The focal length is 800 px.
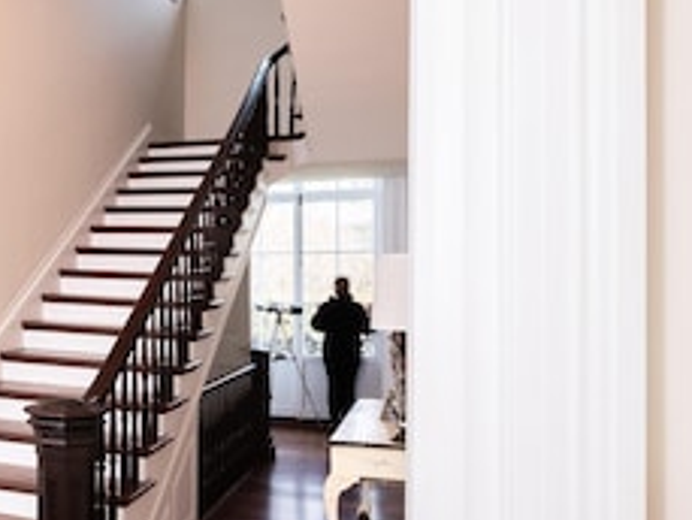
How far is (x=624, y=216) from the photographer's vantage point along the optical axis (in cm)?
182

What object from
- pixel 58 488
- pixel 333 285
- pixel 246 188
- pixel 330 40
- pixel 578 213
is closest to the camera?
pixel 578 213

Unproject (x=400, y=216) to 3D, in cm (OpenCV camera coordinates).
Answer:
(44, -44, 891)

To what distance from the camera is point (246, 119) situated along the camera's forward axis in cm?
619

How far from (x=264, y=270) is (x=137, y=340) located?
18.1 ft

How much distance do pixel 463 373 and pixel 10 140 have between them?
13.3ft

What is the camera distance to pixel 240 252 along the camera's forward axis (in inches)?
230

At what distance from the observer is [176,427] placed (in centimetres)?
436

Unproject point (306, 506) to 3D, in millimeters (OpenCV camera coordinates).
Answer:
(-298, 1637, 5408)

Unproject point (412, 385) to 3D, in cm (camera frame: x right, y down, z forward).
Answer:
(12, 29, 192)

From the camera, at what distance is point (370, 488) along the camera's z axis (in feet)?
18.0

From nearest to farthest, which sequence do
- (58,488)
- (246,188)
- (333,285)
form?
(58,488) → (246,188) → (333,285)

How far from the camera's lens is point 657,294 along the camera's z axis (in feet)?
6.13

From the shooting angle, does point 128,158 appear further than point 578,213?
Yes

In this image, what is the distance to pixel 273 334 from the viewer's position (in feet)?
30.2

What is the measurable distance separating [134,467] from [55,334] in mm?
1479

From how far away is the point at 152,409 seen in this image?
13.0 feet

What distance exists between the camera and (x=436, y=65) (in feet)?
6.24

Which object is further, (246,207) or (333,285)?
(333,285)

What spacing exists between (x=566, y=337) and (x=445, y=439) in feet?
1.06

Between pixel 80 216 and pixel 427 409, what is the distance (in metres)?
4.80

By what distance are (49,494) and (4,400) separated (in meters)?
1.59

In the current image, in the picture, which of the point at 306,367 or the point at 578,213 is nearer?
the point at 578,213
